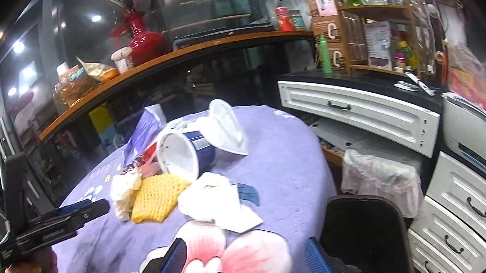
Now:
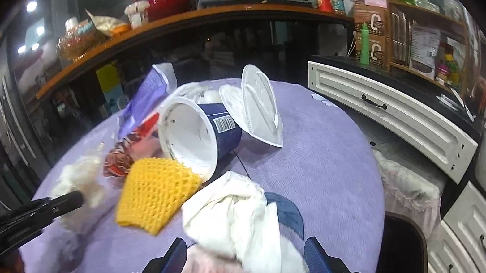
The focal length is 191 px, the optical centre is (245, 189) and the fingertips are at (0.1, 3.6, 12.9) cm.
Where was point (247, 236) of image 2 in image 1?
[219, 206]
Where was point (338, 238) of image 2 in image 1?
[283, 201]
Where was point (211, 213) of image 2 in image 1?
[196, 198]
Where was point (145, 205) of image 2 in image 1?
[152, 204]
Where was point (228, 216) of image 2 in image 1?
[207, 198]
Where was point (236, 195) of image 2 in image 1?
[211, 185]
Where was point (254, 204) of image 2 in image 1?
[222, 188]
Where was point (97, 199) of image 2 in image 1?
[118, 207]
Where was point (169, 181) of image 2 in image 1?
[168, 187]
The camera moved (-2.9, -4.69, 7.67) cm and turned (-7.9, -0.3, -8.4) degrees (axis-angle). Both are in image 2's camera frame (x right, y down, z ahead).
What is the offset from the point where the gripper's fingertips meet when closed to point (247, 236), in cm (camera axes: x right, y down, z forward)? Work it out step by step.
In image 1: (219, 206)
Lens distortion: small
Without the rotation = (219, 206) rotated by (7.9, 0.3, 8.4) degrees = (220, 176)
Parallax in y = 176 - 236 = -60 px
Pixels from centre = 176 - 189 = -13 px
Depth = (focal length * move down - pixels from centre * move ahead) / parallax = (191 * (-4.69) - (-13) * 7.67) / (-60) = (-895.79 - (-99.71)) / (-60) = -796.08 / (-60) = 13.3 cm
Right of the camera = (x - centre x) * depth / focal length = (247 - 245) * 13.3 / 191 = 0.1 cm
Down from the camera = (y - centre y) * depth / focal length = (236 - 189) * 13.3 / 191 = 3.3 cm
Offset = (right, down, depth) - fingertips = (0.1, 3.3, 13.3) - (0.1, 3.6, 12.9) = (0.0, -0.3, 0.4) cm
Between the fingers? yes
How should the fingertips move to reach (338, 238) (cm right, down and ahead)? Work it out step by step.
In image 1: (283, 201)
Lens distortion: too large to triangulate
Estimated depth: about 13.1 cm
Right of the camera: about 7.2 cm
Down from the camera: about 3.8 cm
Offset = (right, down, depth) - fingertips = (7.2, 3.8, 13.1) - (0.1, 3.6, 12.9) = (7.1, 0.2, 0.2) cm
Between the fingers? no
